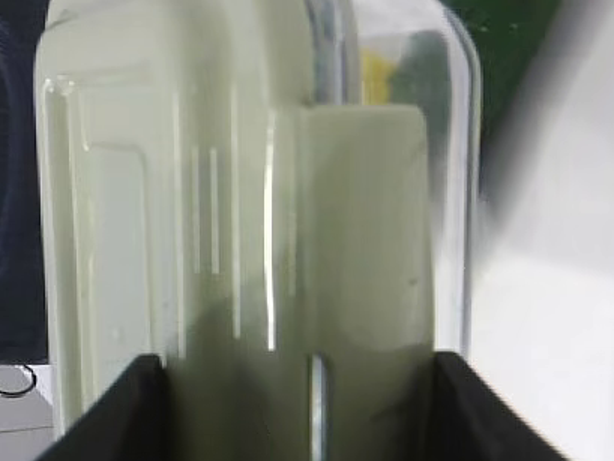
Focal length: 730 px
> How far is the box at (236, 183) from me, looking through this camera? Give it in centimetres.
10.1 centimetres.
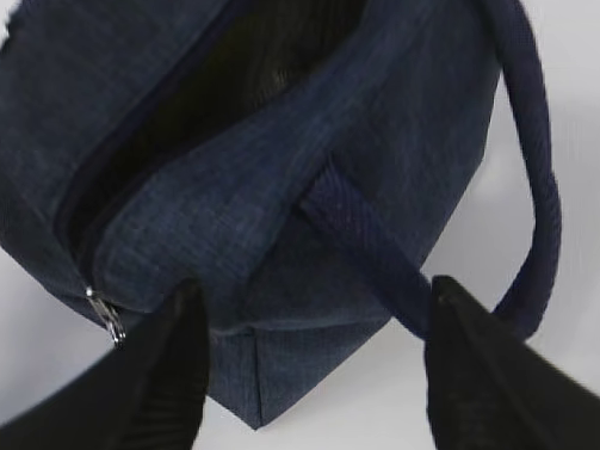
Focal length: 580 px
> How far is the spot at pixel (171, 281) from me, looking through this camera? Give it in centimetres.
15.3 centimetres.
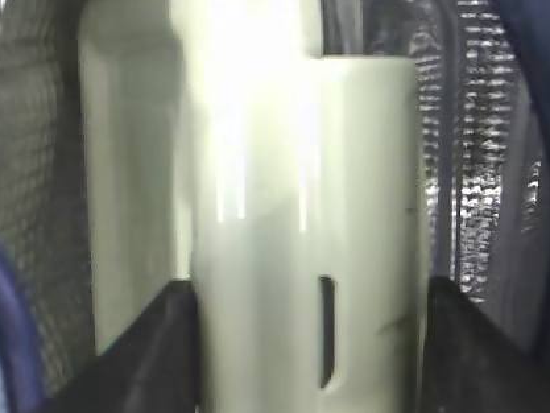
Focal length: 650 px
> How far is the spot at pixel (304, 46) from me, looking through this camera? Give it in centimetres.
9.4 centimetres.
